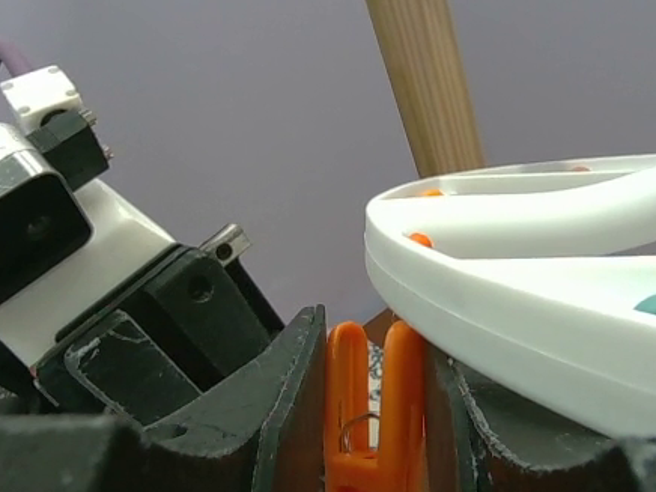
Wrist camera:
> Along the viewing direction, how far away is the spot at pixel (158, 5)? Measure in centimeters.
64.4
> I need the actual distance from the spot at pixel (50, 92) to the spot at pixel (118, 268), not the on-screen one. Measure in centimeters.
5.8
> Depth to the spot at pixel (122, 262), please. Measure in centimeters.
19.9
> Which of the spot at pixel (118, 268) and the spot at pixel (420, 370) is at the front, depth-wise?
spot at pixel (420, 370)
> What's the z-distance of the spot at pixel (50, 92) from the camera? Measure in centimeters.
19.0
